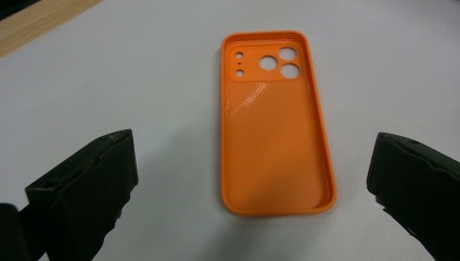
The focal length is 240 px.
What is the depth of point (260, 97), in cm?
19.4
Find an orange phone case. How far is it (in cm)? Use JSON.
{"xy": [278, 182], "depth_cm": 16.5}
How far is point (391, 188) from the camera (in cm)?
7.0
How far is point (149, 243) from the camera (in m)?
0.153
